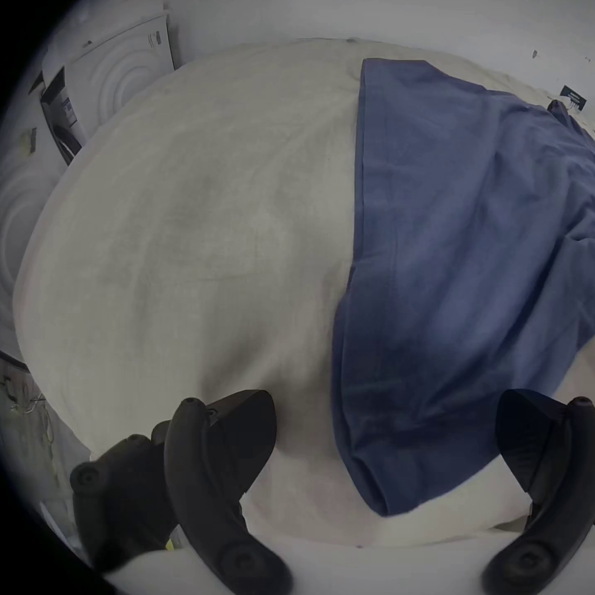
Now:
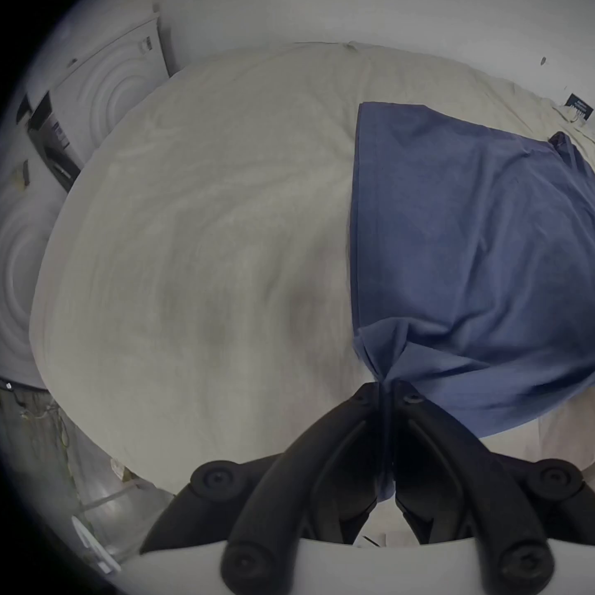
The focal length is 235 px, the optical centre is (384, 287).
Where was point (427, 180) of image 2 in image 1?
[434, 107]
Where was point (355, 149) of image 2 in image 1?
[361, 86]
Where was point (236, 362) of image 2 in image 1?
[201, 246]
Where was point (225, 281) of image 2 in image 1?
[212, 172]
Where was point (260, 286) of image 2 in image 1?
[251, 171]
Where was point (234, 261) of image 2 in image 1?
[226, 156]
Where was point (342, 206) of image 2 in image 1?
[348, 115]
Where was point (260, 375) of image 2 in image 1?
[227, 258]
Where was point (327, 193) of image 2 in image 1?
[333, 108]
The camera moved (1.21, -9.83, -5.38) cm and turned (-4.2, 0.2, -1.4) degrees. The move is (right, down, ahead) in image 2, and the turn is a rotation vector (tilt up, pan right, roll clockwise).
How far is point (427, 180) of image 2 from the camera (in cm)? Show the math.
Match in image 1: (434, 107)
Lens distortion: too large to triangulate
Estimated depth ≈ 25.6 cm
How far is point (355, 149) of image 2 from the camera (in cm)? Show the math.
Match in image 1: (361, 86)
Lens distortion: too large to triangulate
Estimated depth ≈ 25.8 cm
